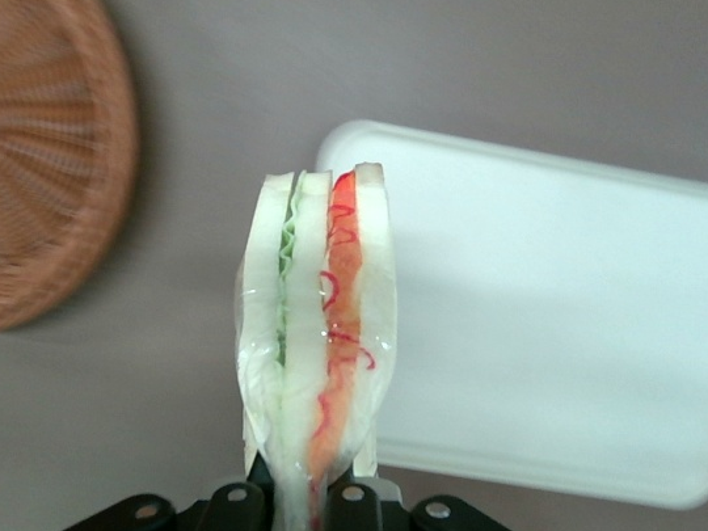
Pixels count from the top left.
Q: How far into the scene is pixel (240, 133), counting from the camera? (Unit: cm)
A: 37.7 centimeters
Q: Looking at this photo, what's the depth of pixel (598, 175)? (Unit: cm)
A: 38.5 centimeters
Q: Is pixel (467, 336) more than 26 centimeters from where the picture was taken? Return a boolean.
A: true
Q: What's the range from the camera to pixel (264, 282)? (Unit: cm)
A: 14.1 centimeters
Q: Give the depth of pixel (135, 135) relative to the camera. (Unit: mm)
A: 374 millimeters
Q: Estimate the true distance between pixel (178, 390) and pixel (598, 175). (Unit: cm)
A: 37.1 centimeters
